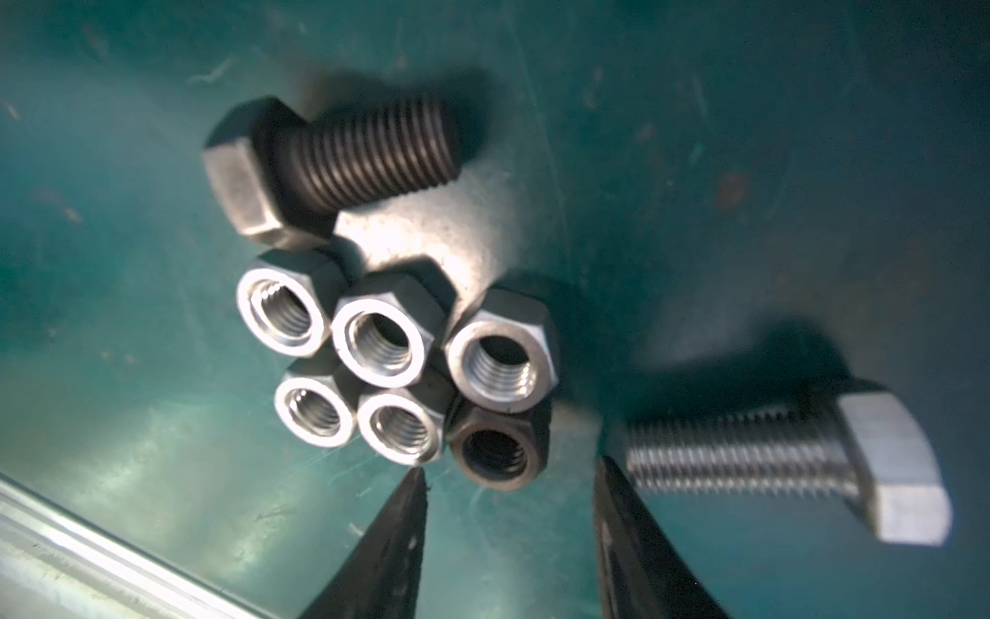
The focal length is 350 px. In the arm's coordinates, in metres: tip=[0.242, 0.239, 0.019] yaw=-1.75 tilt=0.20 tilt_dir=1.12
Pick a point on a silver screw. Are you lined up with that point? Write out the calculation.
Silver screw: at (840, 441)
Where the gripper would land: (515, 468)
Offset right in the image: about 0.061 m
Offset up in the image: about 0.037 m
Image right, in the arm's axes = (cos(yaw), sin(yaw)) = (cos(-1.75), sin(-1.75)) = (-0.178, -0.984)
Image up, in the arm's axes = (-sin(yaw), cos(yaw)) = (0.984, -0.178)
Move = offset right * image right + offset up * image up = 0.061 * (-0.178, -0.984) + 0.037 * (0.984, -0.178) = (0.026, -0.067) m
Goal = tip + move = (0.242, 0.239) + (0.026, -0.067) = (0.268, 0.172) m
Length of the move = sqrt(0.026^2 + (-0.067)^2) = 0.072 m
Lined up (within 0.02 m)? 0.072 >= 0.02, so no
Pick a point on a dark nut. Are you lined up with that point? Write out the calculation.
Dark nut: at (500, 445)
Where the gripper would land: (515, 468)
Offset right in the image: about -0.003 m
Offset up in the image: about 0.017 m
Image right, in the arm's axes = (cos(yaw), sin(yaw)) = (cos(-1.75), sin(-1.75)) = (-0.178, -0.984)
Image up, in the arm's axes = (-sin(yaw), cos(yaw)) = (0.984, -0.178)
Move = offset right * image right + offset up * image up = -0.003 * (-0.178, -0.984) + 0.017 * (0.984, -0.178) = (0.017, 0.000) m
Goal = tip + move = (0.242, 0.239) + (0.017, 0.000) = (0.259, 0.239) m
Length of the move = sqrt(0.017^2 + 0.000^2) = 0.017 m
Lined up (within 0.02 m)? 0.017 < 0.02, so yes
